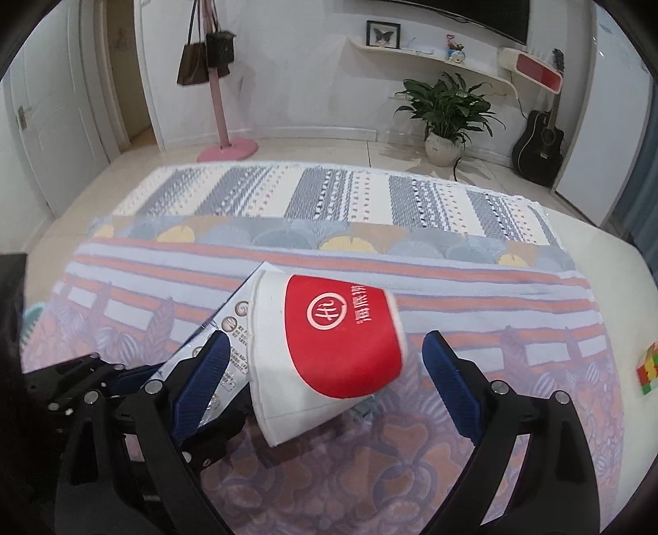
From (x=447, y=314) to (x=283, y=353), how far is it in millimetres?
148

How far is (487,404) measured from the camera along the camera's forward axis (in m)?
0.06

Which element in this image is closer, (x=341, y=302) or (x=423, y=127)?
(x=341, y=302)

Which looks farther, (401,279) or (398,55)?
(398,55)

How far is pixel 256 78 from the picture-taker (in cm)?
114.3

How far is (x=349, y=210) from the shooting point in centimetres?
29.1

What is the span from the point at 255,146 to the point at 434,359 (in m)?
1.50

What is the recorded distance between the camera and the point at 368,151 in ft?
4.29

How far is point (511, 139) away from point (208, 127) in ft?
6.75

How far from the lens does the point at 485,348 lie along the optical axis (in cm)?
17.1

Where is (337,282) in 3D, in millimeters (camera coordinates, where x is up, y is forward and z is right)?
(-8, 134, 5)

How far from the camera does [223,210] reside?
0.29m

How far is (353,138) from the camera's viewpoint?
1416 millimetres

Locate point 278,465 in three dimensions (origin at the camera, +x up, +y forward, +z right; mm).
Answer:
(-126, 122, -32)

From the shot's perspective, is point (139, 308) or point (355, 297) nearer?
point (355, 297)

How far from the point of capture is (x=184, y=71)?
0.81m

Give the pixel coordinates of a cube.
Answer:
[648,368]

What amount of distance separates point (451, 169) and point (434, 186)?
113.4 cm

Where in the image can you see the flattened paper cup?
(329, 350)
